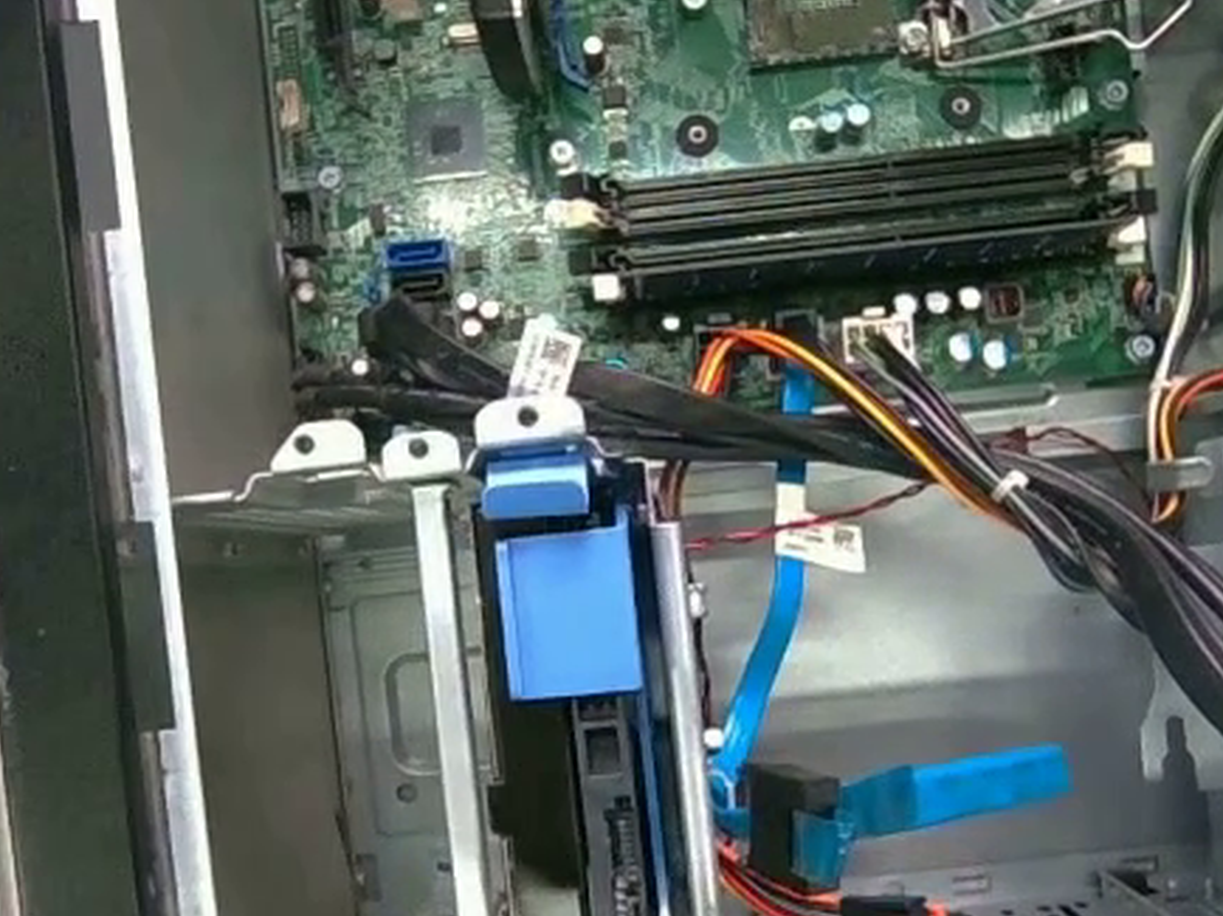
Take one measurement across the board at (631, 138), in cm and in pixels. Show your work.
Physical size ~ 21.1 cm
Endpoints: (277, 138), (1027, 138)
Size in pixels = 1027 - 277 = 750 px
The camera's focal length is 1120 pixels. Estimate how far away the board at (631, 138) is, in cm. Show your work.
Depth = focal length * physical size / size in pixels = 1120 * 21.1 / 750 = 31.5 cm
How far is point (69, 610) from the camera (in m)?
0.16
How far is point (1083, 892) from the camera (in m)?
0.33
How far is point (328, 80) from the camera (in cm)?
31.6
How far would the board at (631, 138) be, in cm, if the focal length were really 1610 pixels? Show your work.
Depth = focal length * physical size / size in pixels = 1610 * 21.1 / 750 = 45.3 cm
